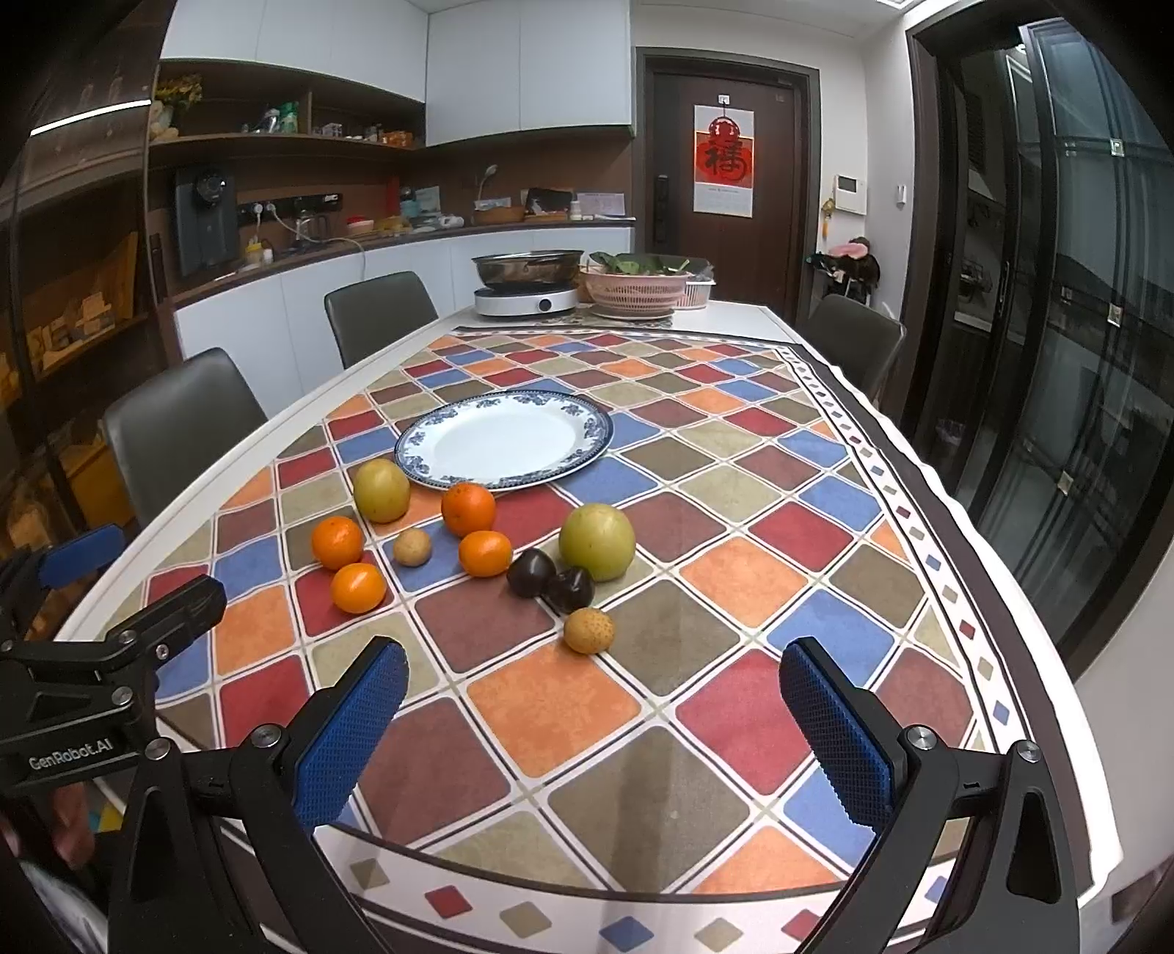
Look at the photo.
1. Is the small speckled tan fruit seen at (588, 630) too wide for fingers limited to a 10 mm opening?
Yes.
2. Camera directions only: what left/right, up/down and forward/back move takes the orange seen at (467, 505) to the small speckled tan fruit seen at (588, 630)? Answer in mm.
84 mm right / 65 mm down / 72 mm back.
